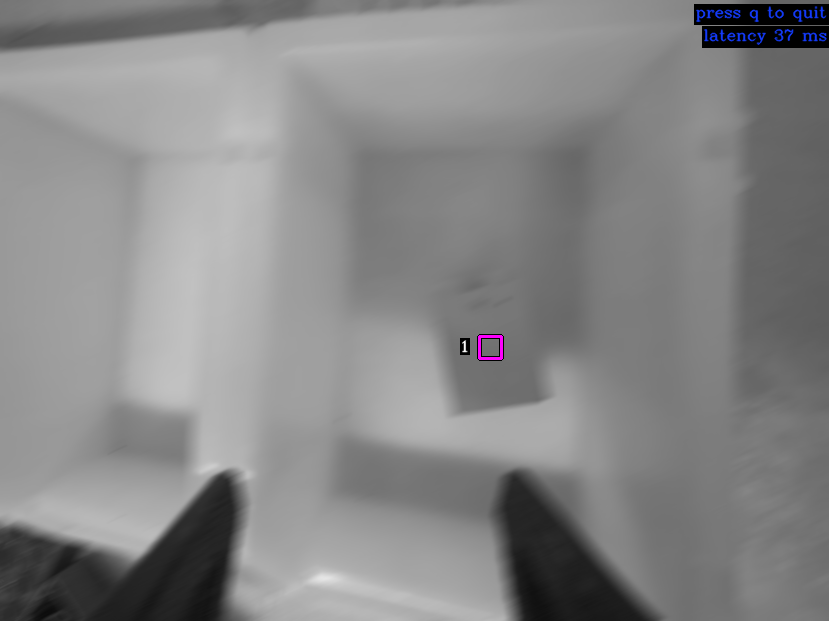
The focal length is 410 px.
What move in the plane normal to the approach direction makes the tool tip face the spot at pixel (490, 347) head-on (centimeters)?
Right 4.3 centimeters, up 0.1 centimeters.
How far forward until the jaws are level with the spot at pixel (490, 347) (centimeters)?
5.2 centimeters.
